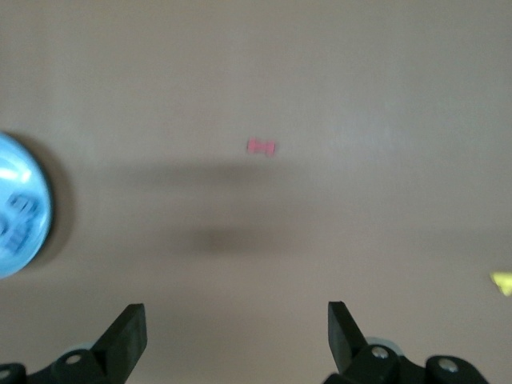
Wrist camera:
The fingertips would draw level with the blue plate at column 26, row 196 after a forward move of 24.2 centimeters.
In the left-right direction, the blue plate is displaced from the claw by 28.8 centimeters to the left.
